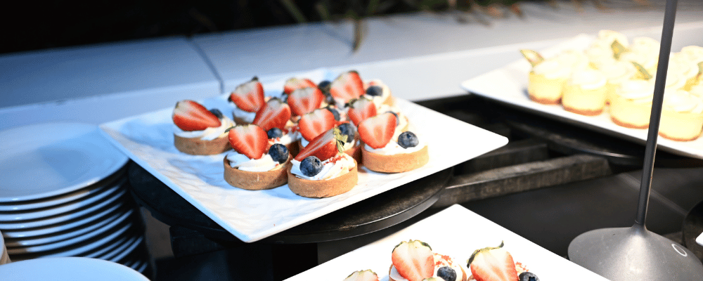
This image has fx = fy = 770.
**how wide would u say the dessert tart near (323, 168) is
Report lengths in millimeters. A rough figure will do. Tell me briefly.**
58 mm wide.

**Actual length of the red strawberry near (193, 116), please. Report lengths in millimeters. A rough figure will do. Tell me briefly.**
Around 50 mm long.

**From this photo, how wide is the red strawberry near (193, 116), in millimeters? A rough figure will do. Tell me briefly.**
The red strawberry near (193, 116): about 29 mm.

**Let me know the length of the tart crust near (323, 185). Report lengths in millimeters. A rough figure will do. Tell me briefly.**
62 mm.

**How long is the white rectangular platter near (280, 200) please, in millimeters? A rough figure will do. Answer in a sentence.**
I'd say 379 mm.

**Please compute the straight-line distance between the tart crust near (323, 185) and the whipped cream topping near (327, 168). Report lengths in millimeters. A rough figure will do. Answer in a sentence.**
It comes to 18 mm.

